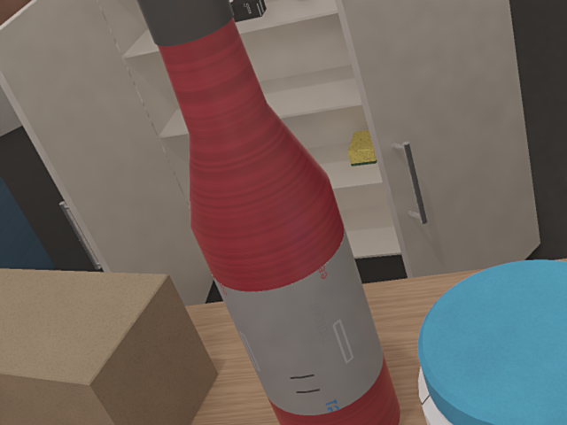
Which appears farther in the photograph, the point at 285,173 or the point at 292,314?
the point at 292,314

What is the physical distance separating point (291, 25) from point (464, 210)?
0.594m

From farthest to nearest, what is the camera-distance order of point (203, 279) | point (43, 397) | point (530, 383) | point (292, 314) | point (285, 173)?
point (203, 279) → point (43, 397) → point (292, 314) → point (285, 173) → point (530, 383)

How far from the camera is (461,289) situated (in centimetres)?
25.1

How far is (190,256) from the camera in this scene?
1.720 meters

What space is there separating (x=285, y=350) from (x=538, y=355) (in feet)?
0.376

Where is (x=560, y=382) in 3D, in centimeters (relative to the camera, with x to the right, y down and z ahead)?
(7.9, 4.9, 20.8)

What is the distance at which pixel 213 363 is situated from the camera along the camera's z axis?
43.1cm

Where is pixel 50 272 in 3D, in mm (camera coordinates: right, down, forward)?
(-134, 34, 416)

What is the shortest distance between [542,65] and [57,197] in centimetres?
165.7

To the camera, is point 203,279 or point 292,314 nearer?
point 292,314

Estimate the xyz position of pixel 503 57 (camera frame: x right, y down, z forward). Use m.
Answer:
(0.401, -0.283, 1.320)

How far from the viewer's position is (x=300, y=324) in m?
0.294

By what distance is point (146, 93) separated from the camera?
161.7 cm

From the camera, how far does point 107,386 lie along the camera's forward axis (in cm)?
33.7

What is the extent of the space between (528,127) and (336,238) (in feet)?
6.010

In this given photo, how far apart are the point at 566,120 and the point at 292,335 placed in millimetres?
1848

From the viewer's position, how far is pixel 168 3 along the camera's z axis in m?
0.236

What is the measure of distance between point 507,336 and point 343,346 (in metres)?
0.094

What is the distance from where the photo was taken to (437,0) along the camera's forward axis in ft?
3.804

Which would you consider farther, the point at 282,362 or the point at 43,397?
the point at 43,397

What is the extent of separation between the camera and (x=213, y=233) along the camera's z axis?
0.909ft

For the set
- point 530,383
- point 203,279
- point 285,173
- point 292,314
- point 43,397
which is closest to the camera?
point 530,383
